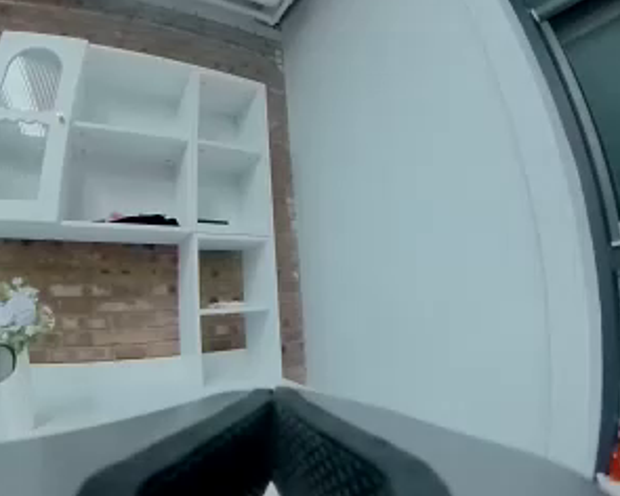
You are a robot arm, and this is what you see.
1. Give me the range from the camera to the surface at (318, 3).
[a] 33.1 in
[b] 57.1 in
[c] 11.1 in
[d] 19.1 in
[b]
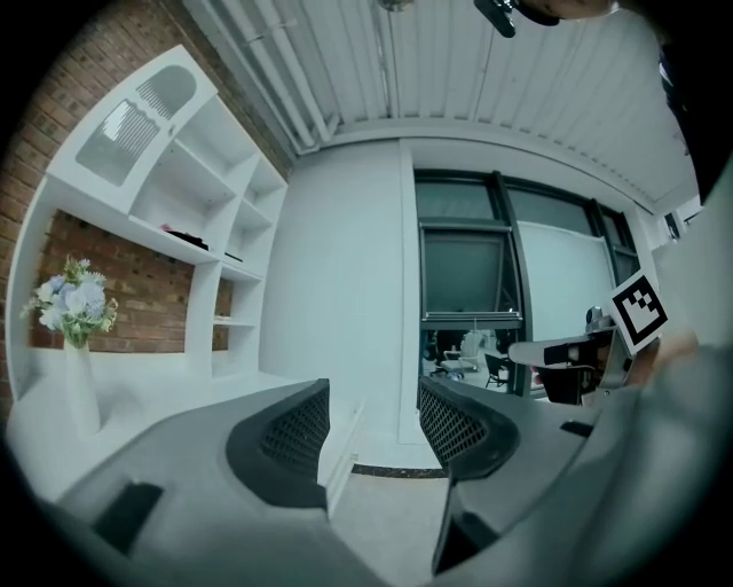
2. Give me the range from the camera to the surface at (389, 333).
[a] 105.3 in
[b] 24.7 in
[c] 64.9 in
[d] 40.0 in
[d]
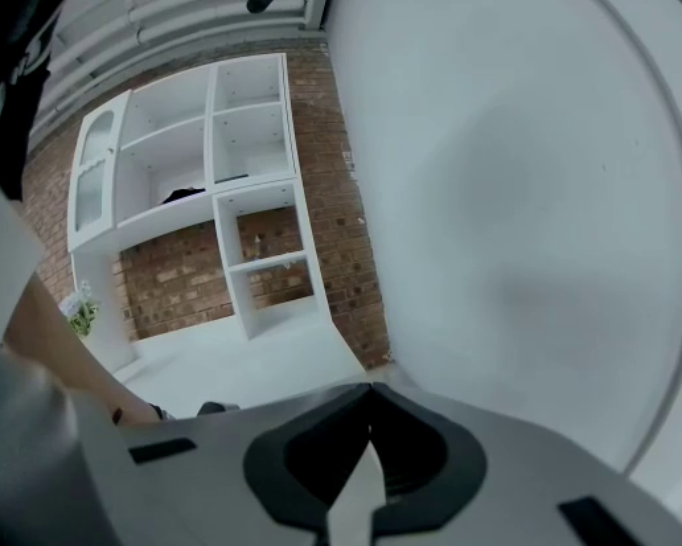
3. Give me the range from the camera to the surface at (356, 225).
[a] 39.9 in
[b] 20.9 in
[a]
